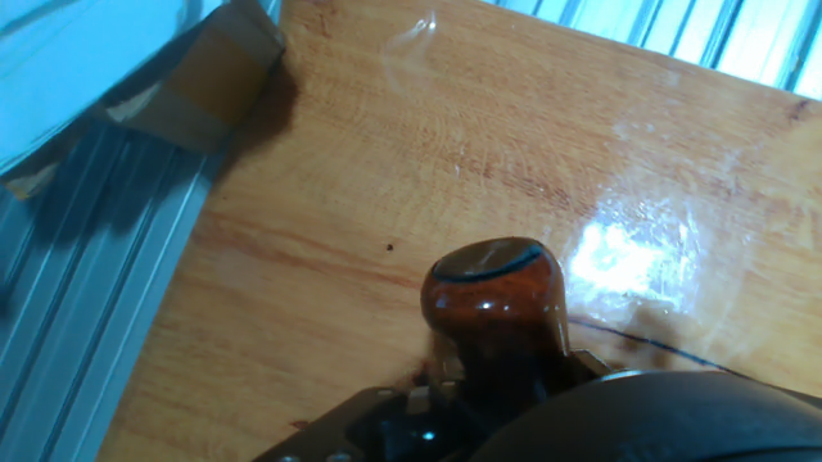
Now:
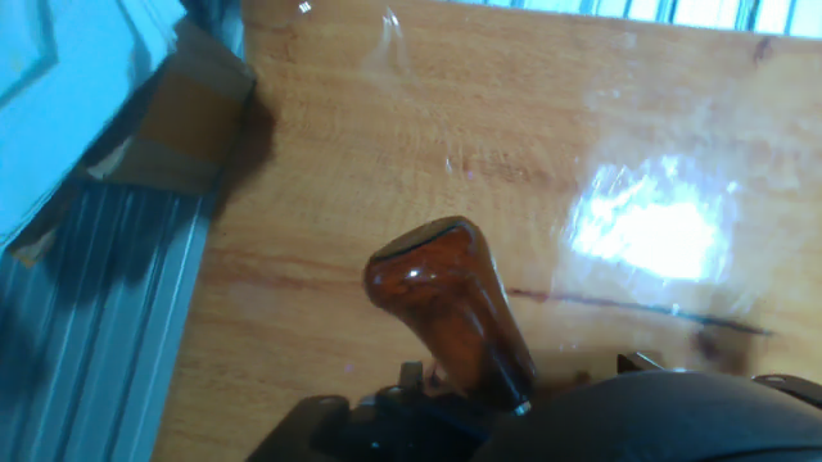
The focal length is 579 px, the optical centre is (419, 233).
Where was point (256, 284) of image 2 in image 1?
[251, 254]
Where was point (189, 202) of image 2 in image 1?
[192, 159]
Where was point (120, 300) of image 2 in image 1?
[102, 247]
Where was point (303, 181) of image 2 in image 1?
[318, 158]
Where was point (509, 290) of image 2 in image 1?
hidden
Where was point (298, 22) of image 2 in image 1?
out of view
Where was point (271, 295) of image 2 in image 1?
[266, 269]
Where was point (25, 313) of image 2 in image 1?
out of view
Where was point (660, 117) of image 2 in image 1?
[689, 158]
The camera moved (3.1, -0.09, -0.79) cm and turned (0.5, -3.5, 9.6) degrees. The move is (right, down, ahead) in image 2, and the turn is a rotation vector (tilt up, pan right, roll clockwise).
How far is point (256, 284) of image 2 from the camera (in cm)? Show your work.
In image 1: (251, 254)
Lens distortion: small
Without the rotation = (251, 254) rotated by (-0.5, 3.5, -9.6) degrees = (295, 283)
Disparity in x = 295 - 256 = 39 px
Pixels from centre = 295 - 419 = -124 px
Depth = (focal length × move right - pixels from centre × move ahead) / disparity = (579 × 3.1 - (-124) × (-0.79)) / 39 = (1794.9 - 97.96) / 39 = 1696.94 / 39 = 43.5 cm
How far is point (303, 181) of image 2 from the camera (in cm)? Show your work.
In image 1: (318, 158)
Lens distortion: small
Without the rotation = (318, 158) rotated by (-0.5, 3.5, -9.6) degrees = (344, 179)
Disparity in x = 344 - 303 = 41 px
Pixels from centre = 344 - 419 = -75 px
Depth = (focal length × move right - pixels from centre × move ahead) / disparity = (579 × 3.1 - (-75) × (-0.79)) / 41 = (1794.9 - 59.25) / 41 = 1735.65 / 41 = 42.3 cm
